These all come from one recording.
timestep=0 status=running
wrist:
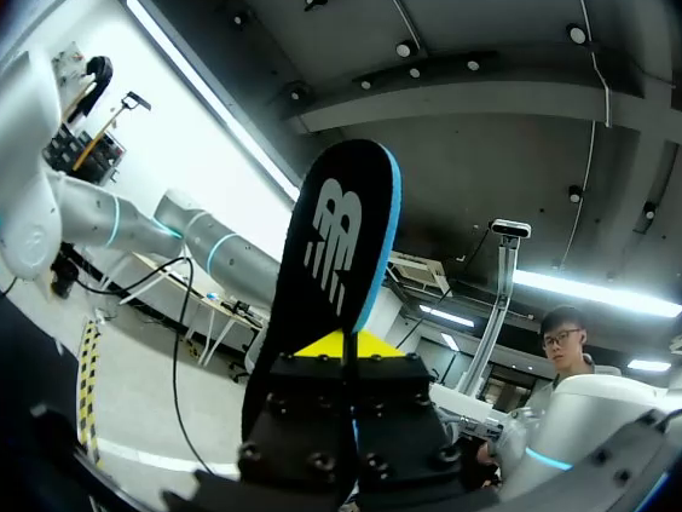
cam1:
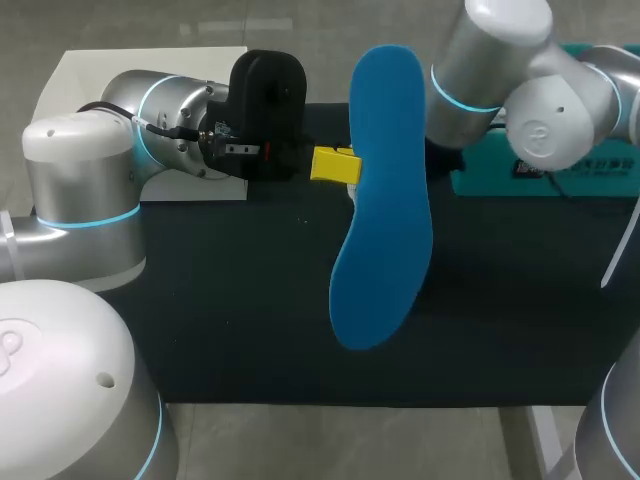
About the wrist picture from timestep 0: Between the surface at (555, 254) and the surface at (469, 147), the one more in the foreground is the surface at (469, 147).
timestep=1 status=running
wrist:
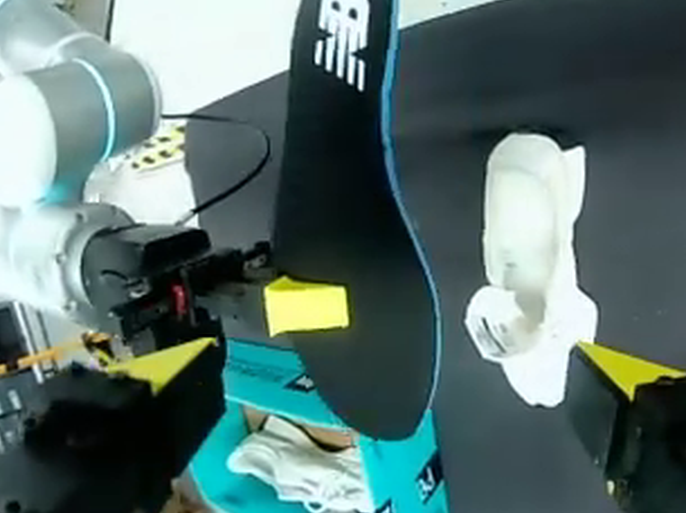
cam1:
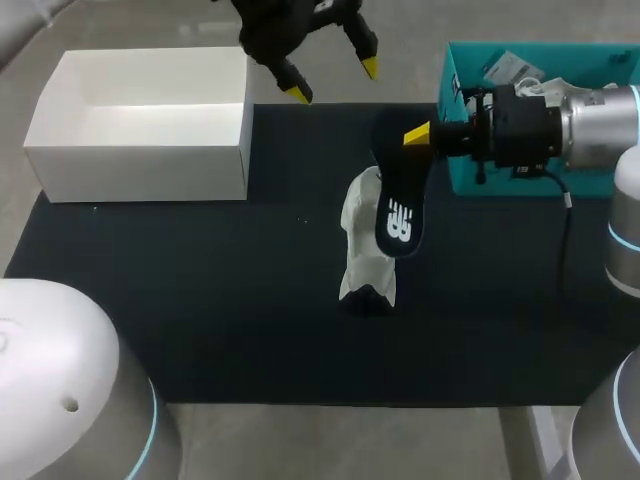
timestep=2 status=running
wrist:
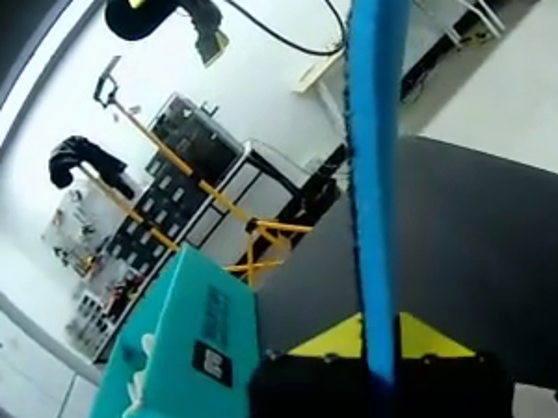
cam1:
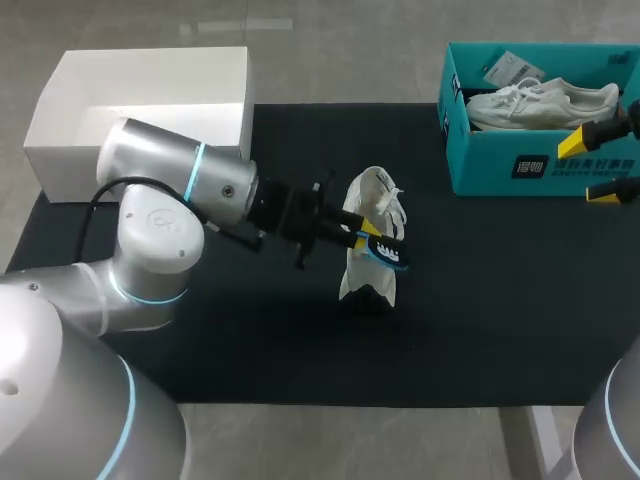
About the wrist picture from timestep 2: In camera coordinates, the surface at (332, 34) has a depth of 289 cm.
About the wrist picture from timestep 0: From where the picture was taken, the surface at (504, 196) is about 240 cm away.
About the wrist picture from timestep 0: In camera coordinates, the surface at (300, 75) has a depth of 241 cm.
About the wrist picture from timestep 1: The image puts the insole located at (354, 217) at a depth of 23 cm.
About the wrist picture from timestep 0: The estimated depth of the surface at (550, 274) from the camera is 285 cm.
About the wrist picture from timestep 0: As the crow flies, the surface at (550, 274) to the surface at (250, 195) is 446 cm.
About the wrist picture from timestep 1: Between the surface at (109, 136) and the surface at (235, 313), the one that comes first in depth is the surface at (235, 313).
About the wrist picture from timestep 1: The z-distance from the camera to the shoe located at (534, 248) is 38 cm.
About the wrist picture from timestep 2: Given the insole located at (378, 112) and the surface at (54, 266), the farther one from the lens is the surface at (54, 266).
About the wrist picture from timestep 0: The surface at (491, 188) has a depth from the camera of 243 cm.
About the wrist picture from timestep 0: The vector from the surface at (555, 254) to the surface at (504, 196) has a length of 124 cm.
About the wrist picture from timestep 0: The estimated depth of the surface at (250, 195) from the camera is 316 cm.
